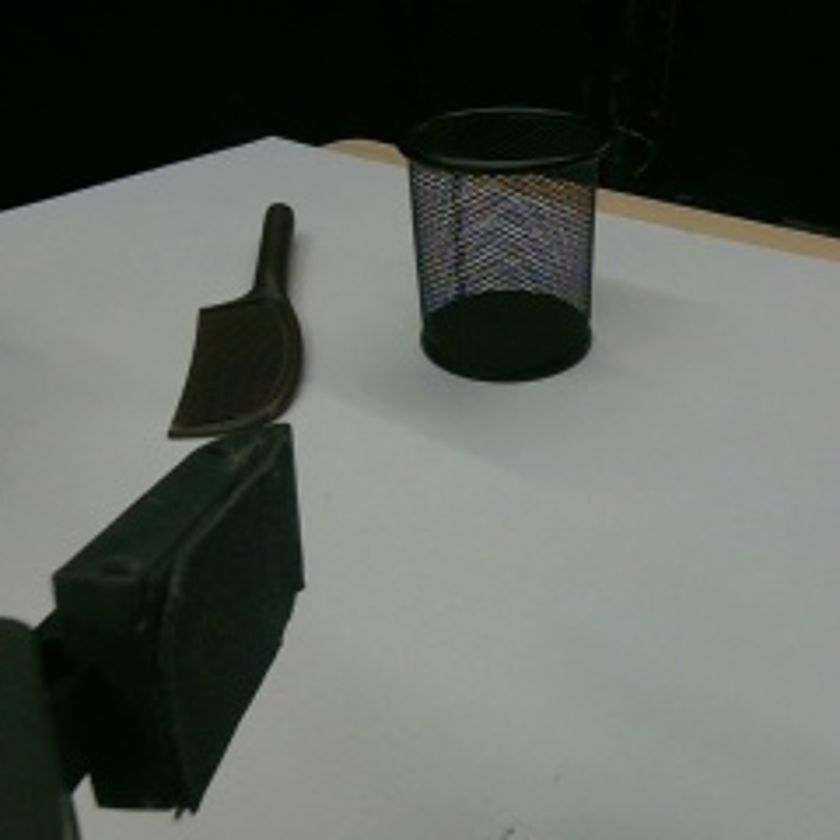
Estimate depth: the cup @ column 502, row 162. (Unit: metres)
0.285 m.
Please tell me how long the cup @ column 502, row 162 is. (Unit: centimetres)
12.7 cm.
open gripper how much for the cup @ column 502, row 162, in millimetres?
77 mm.
